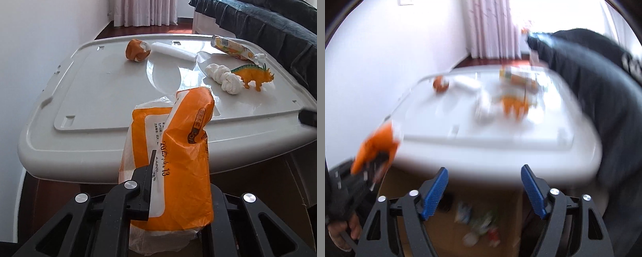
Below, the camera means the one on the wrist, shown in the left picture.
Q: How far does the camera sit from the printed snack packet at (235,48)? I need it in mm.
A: ~339 mm
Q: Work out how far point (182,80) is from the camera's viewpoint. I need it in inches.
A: ~11.3 in
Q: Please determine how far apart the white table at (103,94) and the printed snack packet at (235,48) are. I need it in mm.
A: ~339 mm
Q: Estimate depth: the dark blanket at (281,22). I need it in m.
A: ~0.323 m
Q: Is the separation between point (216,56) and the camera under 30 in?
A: yes
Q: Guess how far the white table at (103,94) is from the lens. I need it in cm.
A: ~26.1 cm
